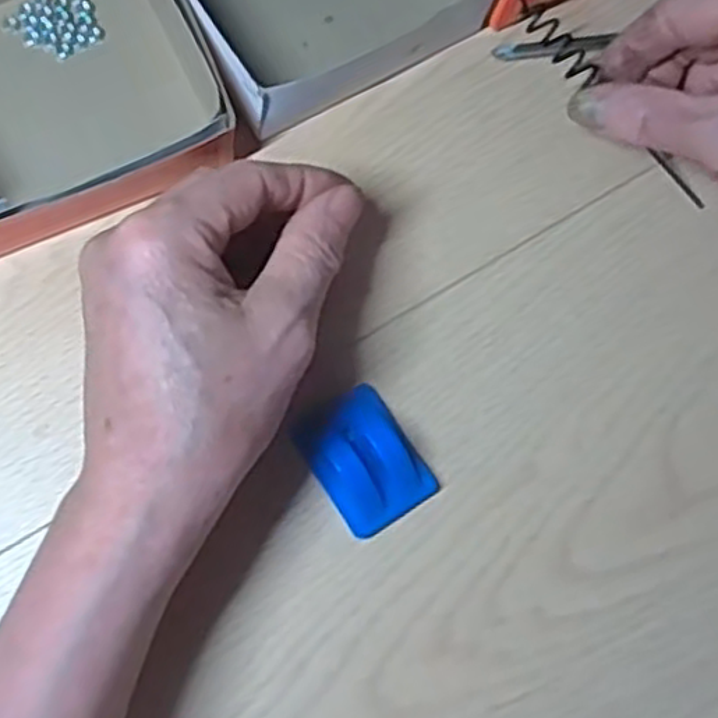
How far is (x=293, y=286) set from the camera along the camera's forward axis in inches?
11.27

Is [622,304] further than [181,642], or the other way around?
[622,304]

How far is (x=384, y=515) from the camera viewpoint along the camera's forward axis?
32.2cm

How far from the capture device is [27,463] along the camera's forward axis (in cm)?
31.6

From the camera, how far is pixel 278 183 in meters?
0.302

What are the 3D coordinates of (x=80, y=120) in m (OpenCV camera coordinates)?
(-0.116, -0.099, 0.350)

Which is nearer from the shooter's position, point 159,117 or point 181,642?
point 181,642

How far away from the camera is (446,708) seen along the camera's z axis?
31.9cm

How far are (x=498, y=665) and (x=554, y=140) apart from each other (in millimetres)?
199

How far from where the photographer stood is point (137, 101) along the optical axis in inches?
14.00

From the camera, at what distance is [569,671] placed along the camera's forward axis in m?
0.328

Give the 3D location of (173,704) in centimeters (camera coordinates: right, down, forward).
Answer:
(-6.2, 11.2, 30.3)

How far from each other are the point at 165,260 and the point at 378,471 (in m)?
0.108

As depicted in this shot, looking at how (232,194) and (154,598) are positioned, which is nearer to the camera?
(154,598)

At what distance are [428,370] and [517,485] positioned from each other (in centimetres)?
5.0

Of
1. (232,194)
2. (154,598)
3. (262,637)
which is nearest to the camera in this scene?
(154,598)

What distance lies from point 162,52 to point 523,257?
6.78 inches

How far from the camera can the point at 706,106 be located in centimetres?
32.3

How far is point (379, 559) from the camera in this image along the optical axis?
32.6cm

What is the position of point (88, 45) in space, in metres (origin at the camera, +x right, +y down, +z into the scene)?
(-0.116, -0.135, 0.359)

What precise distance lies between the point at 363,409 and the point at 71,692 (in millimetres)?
131

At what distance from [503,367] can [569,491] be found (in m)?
0.048

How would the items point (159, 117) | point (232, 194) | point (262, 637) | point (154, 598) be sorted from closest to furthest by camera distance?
point (154, 598) → point (232, 194) → point (262, 637) → point (159, 117)
